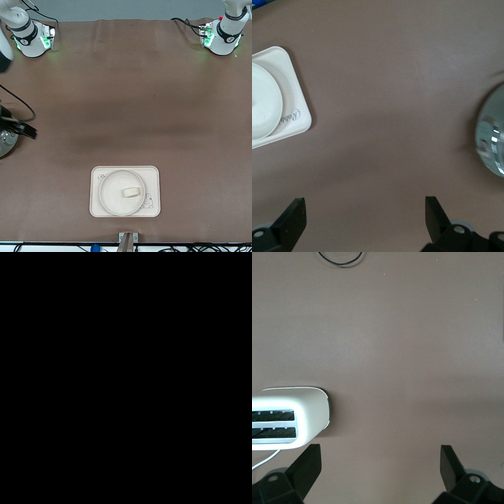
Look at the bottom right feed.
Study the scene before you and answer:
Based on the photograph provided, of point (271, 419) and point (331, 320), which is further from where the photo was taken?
point (331, 320)

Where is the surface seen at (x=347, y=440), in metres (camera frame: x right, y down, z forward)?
(-0.094, 0.196, 0.647)

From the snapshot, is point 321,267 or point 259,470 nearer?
point 321,267

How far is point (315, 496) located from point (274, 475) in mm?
672

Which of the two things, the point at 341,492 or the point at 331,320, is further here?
the point at 341,492

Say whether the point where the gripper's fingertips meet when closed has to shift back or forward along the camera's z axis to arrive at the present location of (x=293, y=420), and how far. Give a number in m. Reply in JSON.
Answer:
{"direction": "forward", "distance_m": 0.352}

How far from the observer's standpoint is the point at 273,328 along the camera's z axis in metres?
0.636

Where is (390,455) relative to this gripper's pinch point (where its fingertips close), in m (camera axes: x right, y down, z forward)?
(0.037, 0.181, 0.475)

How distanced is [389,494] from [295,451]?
334mm

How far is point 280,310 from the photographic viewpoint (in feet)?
2.064

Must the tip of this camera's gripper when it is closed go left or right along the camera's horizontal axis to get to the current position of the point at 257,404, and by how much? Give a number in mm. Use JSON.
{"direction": "left", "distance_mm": 296}

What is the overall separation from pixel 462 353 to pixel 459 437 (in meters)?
0.257

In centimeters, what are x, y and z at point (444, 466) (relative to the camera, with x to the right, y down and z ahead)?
(4.6, 6.1, 13.6)

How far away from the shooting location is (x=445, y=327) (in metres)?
0.588

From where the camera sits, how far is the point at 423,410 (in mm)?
616

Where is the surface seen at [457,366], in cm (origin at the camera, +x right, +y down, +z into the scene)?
(23.9, -3.4, 59.5)

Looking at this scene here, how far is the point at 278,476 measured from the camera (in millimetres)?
113

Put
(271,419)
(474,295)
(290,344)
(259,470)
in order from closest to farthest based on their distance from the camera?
(271,419)
(474,295)
(290,344)
(259,470)

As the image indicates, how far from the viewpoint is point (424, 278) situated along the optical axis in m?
0.582

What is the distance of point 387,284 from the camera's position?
0.593m

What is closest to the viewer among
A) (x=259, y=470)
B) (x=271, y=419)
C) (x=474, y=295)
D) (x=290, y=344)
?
(x=271, y=419)

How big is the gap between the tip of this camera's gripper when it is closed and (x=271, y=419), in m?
0.463

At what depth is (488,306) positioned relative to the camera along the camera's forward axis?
571mm

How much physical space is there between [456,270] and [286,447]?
66.1cm

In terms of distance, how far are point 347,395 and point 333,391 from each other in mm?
45

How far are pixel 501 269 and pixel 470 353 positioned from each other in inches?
9.94

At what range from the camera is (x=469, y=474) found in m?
0.108
